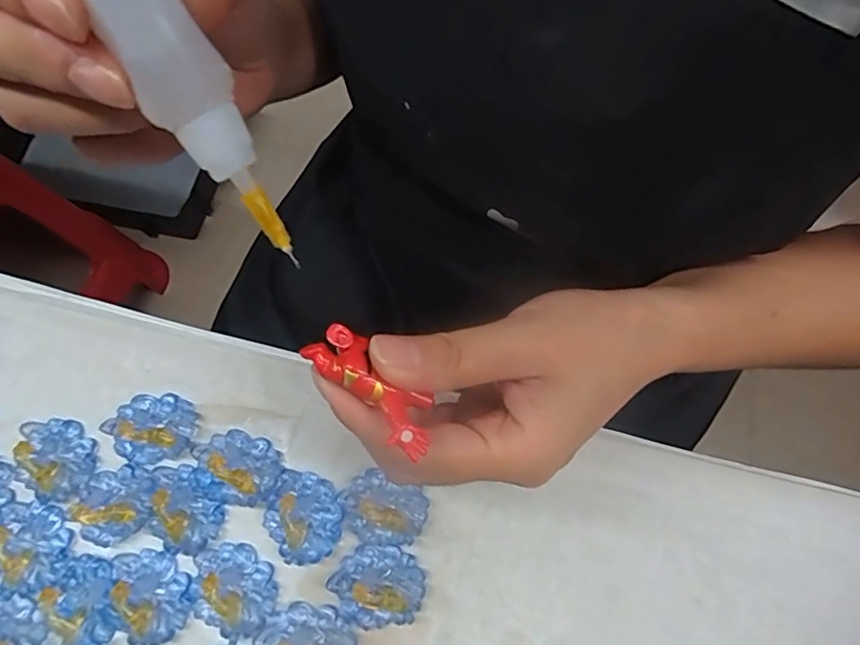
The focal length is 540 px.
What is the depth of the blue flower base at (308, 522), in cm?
22.9
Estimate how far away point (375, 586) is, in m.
0.215
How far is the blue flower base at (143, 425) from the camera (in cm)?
24.1
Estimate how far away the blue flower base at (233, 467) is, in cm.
23.5
